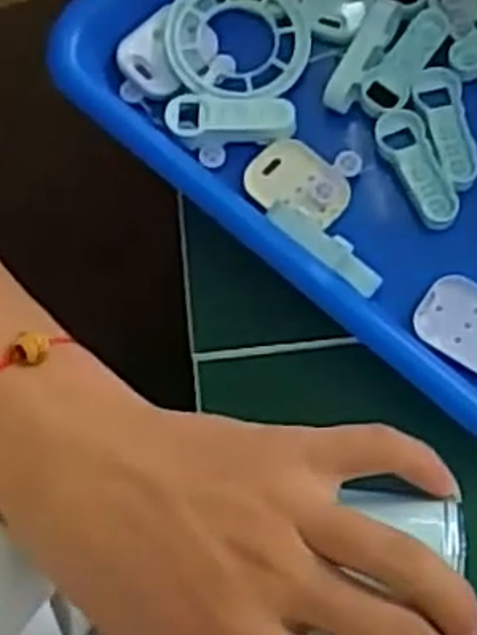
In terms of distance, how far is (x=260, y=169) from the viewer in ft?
1.319

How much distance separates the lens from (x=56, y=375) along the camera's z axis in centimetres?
29.6

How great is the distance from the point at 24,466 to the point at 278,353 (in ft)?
0.410

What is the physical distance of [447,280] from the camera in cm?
37.5

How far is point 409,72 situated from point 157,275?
474 mm

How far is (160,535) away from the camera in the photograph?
0.891 feet

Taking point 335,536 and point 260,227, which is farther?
point 260,227

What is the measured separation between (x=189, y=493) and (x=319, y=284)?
0.372 ft

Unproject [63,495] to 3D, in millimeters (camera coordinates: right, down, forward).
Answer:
(-49, 50, 278)

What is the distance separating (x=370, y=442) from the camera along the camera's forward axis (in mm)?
296

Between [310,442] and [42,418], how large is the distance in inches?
3.04

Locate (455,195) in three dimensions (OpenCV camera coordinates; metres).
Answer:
(0.083, -0.046, 0.383)

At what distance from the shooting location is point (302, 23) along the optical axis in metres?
0.422

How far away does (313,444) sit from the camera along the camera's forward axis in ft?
0.961

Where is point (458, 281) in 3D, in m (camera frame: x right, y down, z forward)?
(0.083, -0.013, 0.374)

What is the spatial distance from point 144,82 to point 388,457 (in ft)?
0.654

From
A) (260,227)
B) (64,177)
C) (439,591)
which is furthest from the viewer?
(64,177)

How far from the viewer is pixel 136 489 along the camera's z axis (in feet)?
0.907

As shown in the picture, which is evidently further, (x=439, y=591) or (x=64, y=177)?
(x=64, y=177)

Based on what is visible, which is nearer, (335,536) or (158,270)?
(335,536)

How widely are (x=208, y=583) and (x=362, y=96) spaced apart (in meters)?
0.216

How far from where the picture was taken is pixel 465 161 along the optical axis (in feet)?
1.277

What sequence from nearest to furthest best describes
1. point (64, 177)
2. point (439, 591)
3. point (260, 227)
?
point (439, 591)
point (260, 227)
point (64, 177)
